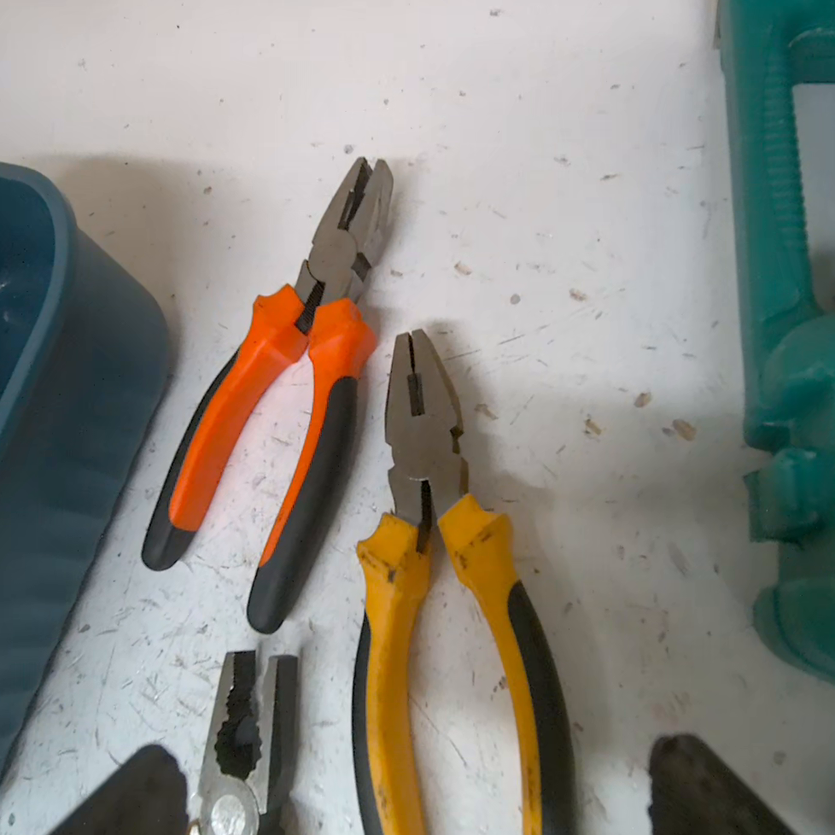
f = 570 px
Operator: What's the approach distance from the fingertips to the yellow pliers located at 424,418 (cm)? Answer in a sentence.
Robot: In the gripper's forward direction, the gap from the tips to the yellow pliers located at 424,418 measures 11 centimeters.
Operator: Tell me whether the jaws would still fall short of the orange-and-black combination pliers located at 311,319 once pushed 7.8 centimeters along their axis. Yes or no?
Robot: yes
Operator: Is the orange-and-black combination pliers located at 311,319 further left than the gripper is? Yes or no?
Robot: yes
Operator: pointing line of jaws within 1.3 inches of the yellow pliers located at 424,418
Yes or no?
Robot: yes
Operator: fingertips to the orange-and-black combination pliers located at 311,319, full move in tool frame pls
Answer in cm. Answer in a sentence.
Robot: The fingertips will meet the orange-and-black combination pliers located at 311,319 after a gripper-frame move of 4 centimeters left, 3 centimeters up and 15 centimeters forward.
